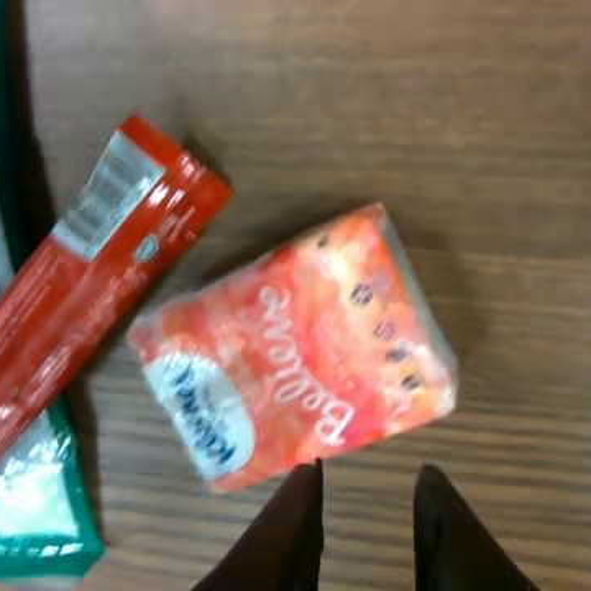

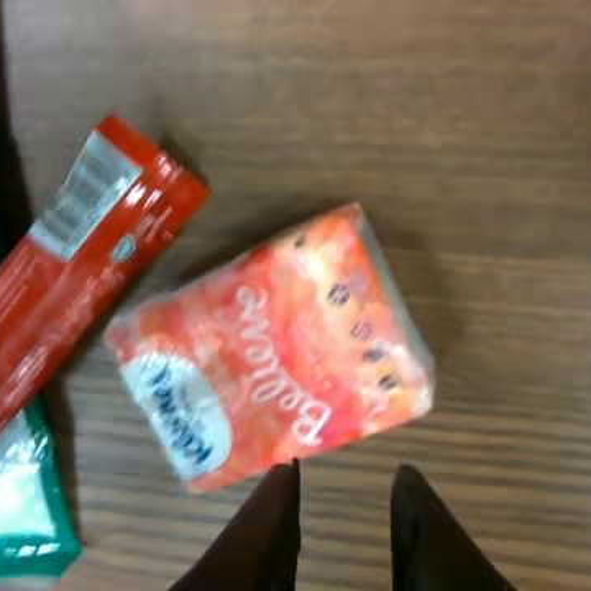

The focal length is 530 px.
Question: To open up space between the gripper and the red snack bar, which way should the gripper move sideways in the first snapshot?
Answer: Right.

